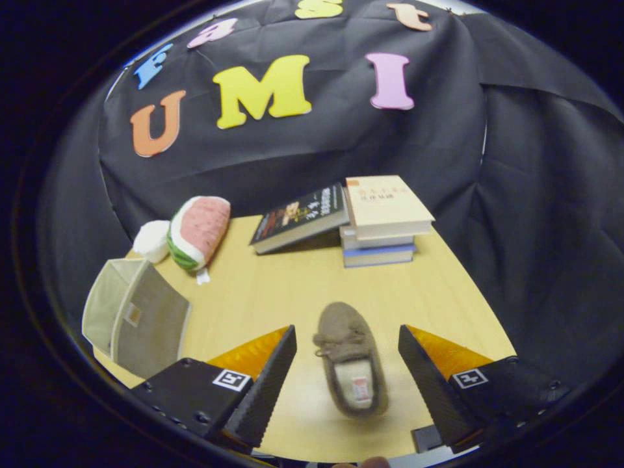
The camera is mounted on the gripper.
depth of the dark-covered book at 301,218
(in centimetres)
50.1 cm.

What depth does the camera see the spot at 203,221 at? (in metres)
0.540 m.

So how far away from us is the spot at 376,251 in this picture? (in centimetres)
43.8 cm.

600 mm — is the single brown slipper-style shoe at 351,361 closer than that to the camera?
Yep.

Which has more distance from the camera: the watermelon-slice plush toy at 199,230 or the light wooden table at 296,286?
The watermelon-slice plush toy.

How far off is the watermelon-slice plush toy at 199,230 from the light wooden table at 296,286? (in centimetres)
31.8 cm.

